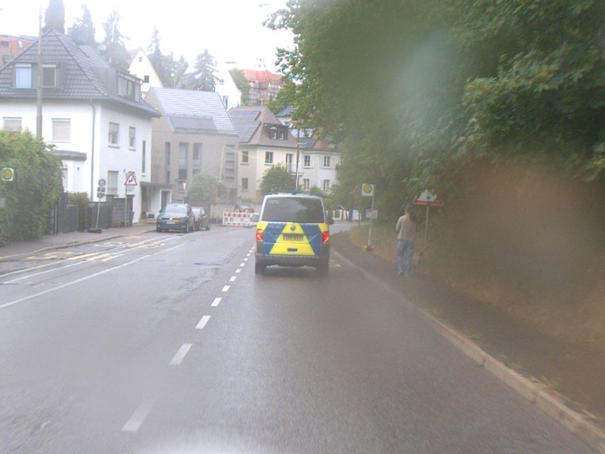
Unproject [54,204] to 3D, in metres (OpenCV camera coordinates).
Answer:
(-10.86, -0.92, 42.71)

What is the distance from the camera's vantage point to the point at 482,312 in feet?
47.4

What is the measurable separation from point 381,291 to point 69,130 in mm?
43619

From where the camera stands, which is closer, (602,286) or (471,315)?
(471,315)

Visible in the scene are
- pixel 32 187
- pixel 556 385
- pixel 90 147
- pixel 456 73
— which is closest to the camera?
pixel 556 385

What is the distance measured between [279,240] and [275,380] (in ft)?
46.3

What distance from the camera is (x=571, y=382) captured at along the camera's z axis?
848 centimetres

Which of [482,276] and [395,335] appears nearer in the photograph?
[395,335]

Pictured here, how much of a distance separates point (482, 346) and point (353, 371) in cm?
173

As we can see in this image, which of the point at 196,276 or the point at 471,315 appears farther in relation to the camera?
the point at 196,276

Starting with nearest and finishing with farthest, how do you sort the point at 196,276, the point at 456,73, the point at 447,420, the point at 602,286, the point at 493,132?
the point at 447,420
the point at 493,132
the point at 602,286
the point at 456,73
the point at 196,276

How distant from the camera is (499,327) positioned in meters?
12.5

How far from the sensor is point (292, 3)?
3273 centimetres

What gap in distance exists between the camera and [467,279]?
19.4 meters

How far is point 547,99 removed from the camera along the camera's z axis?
13.7 metres

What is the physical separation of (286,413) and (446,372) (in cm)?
259

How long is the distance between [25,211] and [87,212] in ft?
44.4

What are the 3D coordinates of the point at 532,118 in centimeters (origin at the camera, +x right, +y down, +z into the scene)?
(328, -147, 1397)

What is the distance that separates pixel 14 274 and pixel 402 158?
16635 millimetres

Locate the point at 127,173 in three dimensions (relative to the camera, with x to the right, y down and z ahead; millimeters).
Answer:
(-10379, -3011, 58095)

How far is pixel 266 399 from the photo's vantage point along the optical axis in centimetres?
827

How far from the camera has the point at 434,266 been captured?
2391 cm

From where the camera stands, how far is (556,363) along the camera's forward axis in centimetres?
951
